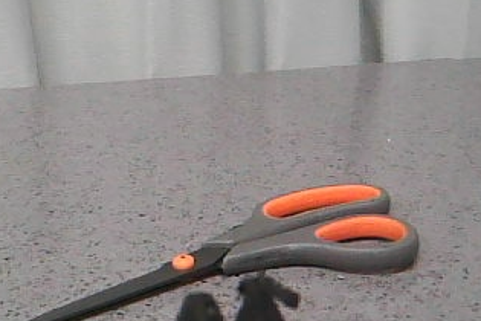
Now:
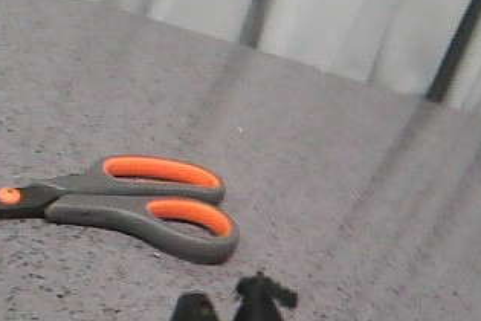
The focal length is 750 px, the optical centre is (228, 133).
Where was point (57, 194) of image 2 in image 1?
[226, 248]
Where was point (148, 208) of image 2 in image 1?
[317, 236]
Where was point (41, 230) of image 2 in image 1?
[223, 284]
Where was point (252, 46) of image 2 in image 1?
[377, 61]
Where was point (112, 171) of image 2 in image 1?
[272, 213]
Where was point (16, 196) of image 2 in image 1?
[189, 260]
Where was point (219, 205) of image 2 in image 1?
[388, 213]
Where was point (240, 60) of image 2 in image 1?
[369, 77]
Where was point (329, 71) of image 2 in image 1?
[464, 59]
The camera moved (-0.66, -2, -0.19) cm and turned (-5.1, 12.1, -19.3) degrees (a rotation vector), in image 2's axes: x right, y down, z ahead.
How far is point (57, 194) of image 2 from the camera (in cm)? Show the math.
Match in image 1: (226, 248)
Lens distortion: small
Without the rotation = (226, 248) rotated by (5.1, -12.1, 19.3) degrees = (41, 150)
Disparity in y = 150 - 194 = -44 px
Pixels from centre = 150 - 133 = 17 px
Depth = (focal length * move down - pixels from centre * move ahead) / disparity = (750 * (-2) - 17 * (-0.19)) / (-44) = (-1500 - (-3.23)) / (-44) = -1496.77 / (-44) = 34.0 cm
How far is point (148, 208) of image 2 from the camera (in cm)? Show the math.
Match in image 1: (317, 236)
Lens distortion: small
Without the rotation = (317, 236) rotated by (5.1, -12.1, 19.3) degrees = (133, 167)
Disparity in y = 167 - 208 = -41 px
Pixels from centre = 167 - 133 = 34 px
Depth = (focal length * move down - pixels from centre * move ahead) / disparity = (750 * (-2) - 34 * (-0.19)) / (-41) = (-1500 - (-6.46)) / (-41) = -1493.54 / (-41) = 36.4 cm
